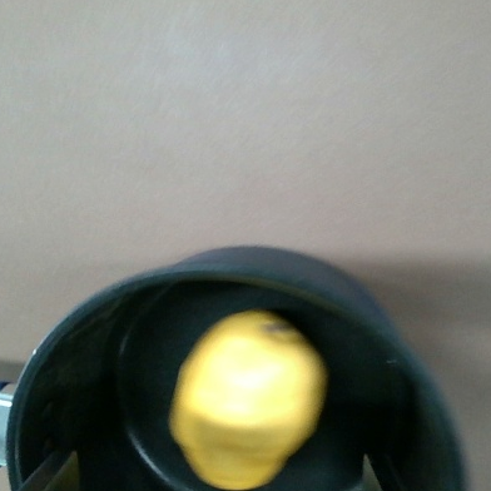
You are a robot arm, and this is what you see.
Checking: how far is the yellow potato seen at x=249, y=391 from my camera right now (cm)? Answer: Roughly 19.9 cm from the viewpoint.
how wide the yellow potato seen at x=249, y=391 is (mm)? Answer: Roughly 75 mm.
